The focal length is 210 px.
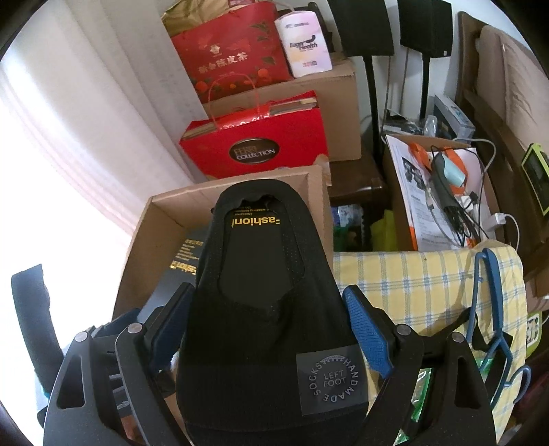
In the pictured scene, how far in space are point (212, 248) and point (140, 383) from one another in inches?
4.06

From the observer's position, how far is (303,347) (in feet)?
0.286

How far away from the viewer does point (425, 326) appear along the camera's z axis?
0.581 feet

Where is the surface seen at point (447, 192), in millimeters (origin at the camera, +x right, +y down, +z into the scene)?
(450, -88, 388)

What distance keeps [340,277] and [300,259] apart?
139mm

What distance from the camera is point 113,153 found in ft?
0.867

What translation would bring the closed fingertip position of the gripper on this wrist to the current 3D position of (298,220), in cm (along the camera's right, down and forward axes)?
(2.0, -4.1, 2.4)

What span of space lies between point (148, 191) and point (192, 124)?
22.7cm

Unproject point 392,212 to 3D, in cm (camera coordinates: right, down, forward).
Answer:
(35.0, -4.3, 52.7)

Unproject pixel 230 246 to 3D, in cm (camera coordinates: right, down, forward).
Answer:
(-2.7, 1.3, 14.1)

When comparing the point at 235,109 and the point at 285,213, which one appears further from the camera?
the point at 235,109

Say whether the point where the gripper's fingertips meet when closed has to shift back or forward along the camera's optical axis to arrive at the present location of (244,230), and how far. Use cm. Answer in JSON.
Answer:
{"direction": "forward", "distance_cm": 2.2}

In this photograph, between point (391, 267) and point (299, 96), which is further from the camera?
point (299, 96)

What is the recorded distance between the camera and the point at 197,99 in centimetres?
42.6

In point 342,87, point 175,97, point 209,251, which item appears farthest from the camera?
point 175,97

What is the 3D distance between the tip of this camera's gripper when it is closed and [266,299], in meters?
0.019

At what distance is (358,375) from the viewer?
0.234ft

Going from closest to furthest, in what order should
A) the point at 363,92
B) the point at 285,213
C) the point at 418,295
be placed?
the point at 285,213
the point at 418,295
the point at 363,92

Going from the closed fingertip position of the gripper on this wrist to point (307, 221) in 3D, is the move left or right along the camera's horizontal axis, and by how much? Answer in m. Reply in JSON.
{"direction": "right", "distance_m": 0.026}

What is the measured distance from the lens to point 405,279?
21.4 cm

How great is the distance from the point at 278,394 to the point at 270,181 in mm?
162

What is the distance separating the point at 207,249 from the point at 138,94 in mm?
348

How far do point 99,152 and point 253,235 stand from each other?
0.309m

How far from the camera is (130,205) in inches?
12.92

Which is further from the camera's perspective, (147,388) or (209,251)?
(209,251)

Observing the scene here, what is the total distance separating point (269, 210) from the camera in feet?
0.539

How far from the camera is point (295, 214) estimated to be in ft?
0.516
